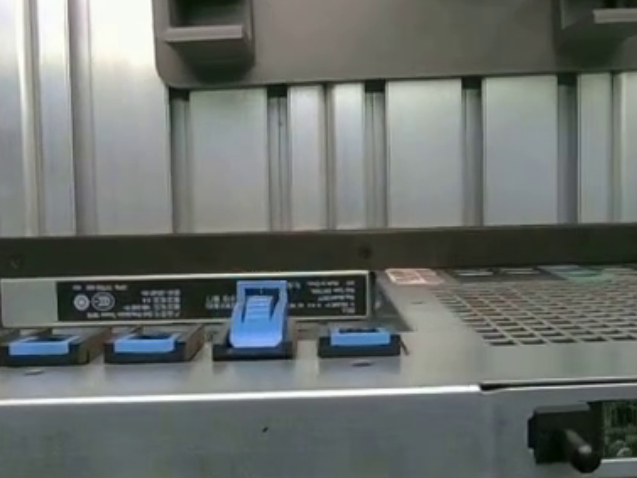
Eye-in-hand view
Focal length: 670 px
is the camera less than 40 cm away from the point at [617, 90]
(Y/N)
Y

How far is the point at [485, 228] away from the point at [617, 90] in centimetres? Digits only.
8.2

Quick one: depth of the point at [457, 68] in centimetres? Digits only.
26.7

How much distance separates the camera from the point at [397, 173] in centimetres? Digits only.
27.2

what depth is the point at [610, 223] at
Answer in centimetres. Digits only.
26.0

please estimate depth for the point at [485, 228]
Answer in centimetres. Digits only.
26.1

